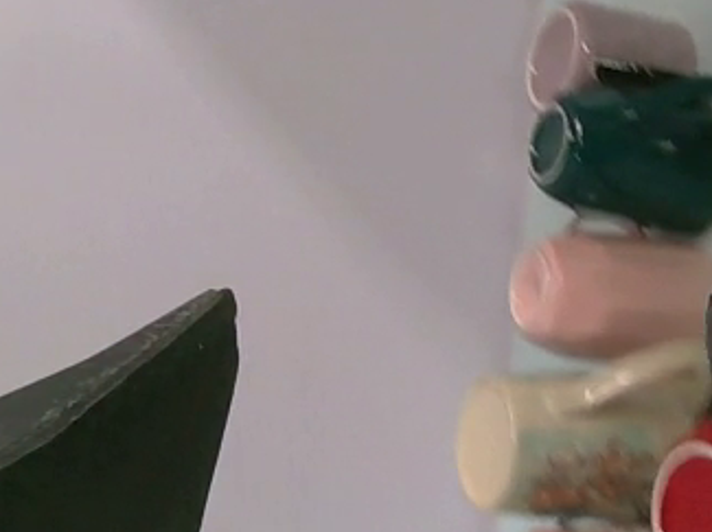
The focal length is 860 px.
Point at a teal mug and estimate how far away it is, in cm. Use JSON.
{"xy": [647, 156], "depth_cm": 49.5}
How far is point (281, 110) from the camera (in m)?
0.696
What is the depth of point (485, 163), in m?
0.766
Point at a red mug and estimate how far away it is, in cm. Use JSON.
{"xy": [697, 509], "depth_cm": 38.3}
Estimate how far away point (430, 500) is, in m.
0.719
